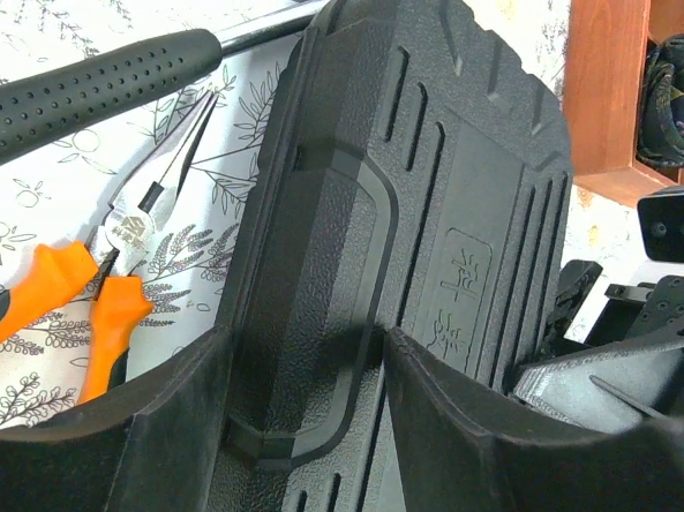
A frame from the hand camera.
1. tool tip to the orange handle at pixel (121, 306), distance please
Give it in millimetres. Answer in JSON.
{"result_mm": 61}
